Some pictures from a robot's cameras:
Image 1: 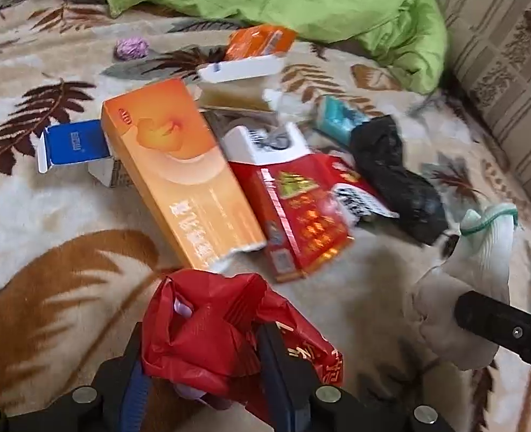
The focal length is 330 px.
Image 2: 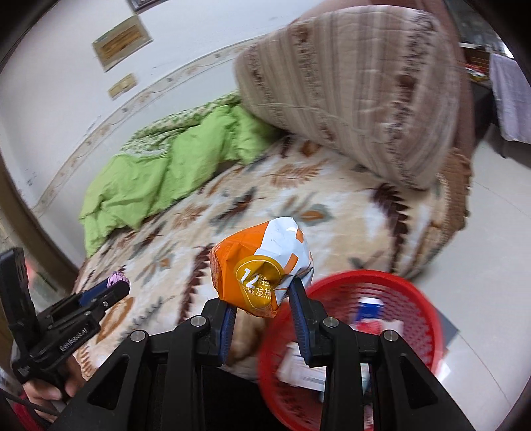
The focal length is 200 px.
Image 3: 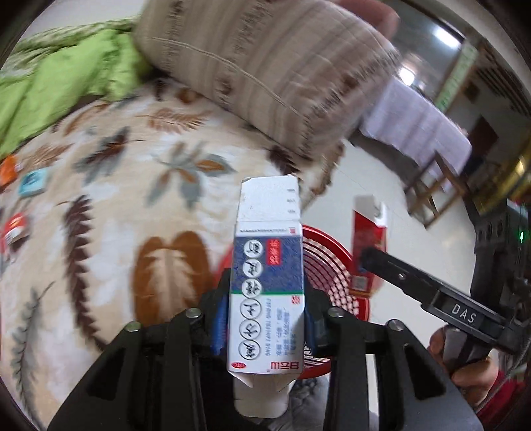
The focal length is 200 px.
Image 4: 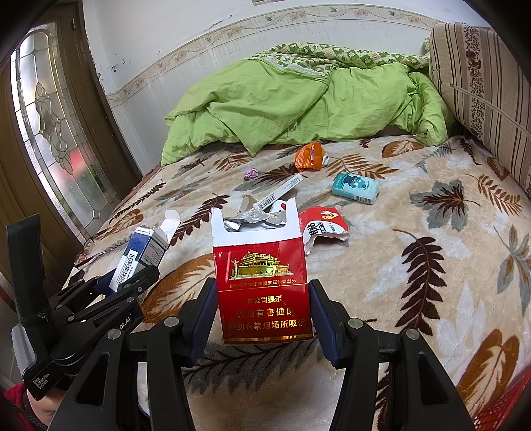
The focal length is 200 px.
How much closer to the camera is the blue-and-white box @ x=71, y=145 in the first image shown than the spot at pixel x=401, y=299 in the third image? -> 63.5 centimetres
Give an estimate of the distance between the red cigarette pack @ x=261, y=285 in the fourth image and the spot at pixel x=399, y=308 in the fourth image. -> 14.8 centimetres
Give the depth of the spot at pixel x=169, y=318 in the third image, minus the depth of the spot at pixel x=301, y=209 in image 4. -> -13.8 centimetres
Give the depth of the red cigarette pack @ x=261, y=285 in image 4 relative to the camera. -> 11.0 centimetres
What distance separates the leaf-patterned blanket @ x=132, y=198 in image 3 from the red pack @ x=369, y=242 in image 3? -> 29.3 centimetres
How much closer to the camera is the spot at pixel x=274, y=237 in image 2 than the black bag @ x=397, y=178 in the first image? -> 12.1 centimetres
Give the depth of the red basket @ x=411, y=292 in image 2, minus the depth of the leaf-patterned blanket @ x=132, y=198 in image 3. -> -6.6 centimetres
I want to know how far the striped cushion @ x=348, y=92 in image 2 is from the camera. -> 27.2 centimetres
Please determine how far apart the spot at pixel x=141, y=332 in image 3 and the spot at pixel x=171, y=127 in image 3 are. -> 42.9 centimetres
